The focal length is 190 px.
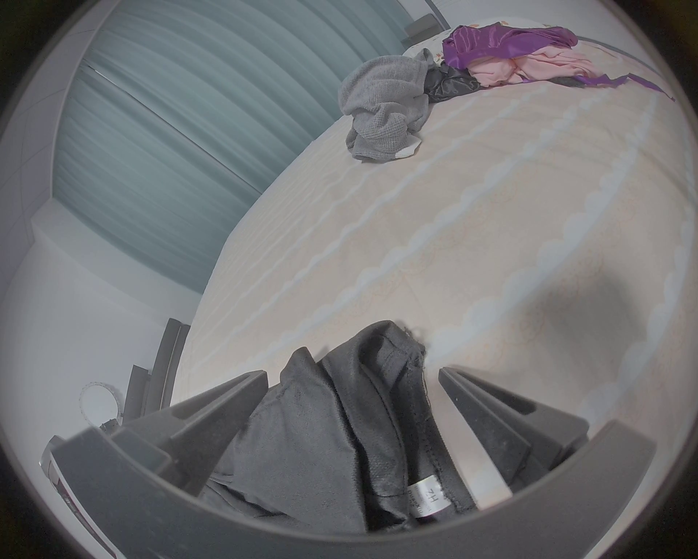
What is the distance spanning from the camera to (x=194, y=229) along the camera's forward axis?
145.3 centimetres

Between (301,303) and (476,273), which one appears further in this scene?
(301,303)

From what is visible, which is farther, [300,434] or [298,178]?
[298,178]

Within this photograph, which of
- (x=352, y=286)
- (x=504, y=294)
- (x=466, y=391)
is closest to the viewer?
(x=466, y=391)

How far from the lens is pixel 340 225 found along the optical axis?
8.90 inches

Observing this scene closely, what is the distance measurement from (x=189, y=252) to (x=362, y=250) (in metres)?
2.243

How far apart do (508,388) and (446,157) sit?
20.7 centimetres

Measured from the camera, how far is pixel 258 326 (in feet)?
0.811

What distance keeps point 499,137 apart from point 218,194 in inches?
69.85

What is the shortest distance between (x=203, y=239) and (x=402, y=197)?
2.051 m

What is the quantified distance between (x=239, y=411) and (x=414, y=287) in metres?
0.122

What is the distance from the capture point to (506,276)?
89 millimetres

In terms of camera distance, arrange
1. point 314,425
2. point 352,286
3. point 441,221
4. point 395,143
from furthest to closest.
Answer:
point 395,143, point 352,286, point 441,221, point 314,425

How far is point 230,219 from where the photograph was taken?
1.469m

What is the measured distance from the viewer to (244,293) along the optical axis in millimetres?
351

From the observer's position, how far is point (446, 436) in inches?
2.80

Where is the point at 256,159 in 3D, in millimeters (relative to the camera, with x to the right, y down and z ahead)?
(-678, -873, 1151)

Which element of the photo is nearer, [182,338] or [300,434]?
[300,434]

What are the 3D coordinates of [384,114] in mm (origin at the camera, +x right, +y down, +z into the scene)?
(43, -200, 183)

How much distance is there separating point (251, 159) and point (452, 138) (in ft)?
4.815

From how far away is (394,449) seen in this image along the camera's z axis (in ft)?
0.232

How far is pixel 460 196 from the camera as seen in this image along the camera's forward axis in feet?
0.437

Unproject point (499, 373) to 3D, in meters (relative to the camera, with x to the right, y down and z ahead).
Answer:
(0.075, 0.047, 0.072)
